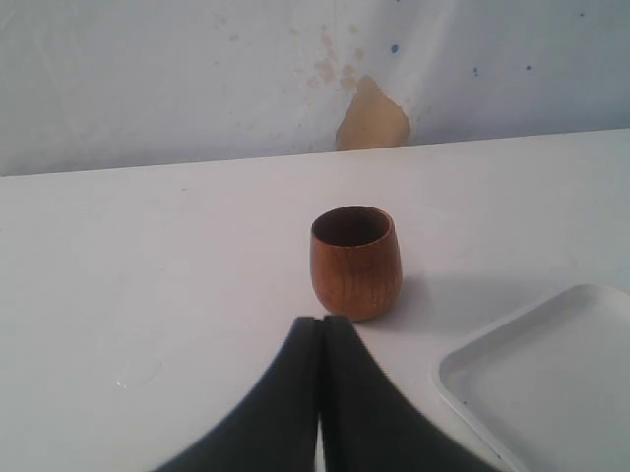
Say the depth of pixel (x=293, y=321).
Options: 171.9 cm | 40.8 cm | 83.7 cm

40.8 cm

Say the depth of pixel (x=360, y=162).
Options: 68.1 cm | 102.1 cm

68.1 cm

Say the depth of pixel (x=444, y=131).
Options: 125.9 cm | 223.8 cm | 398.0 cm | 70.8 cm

70.8 cm

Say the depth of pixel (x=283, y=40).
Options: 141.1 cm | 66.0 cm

66.0 cm

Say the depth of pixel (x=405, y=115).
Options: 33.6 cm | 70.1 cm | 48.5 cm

70.1 cm

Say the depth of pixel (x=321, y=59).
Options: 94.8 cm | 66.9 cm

66.9 cm

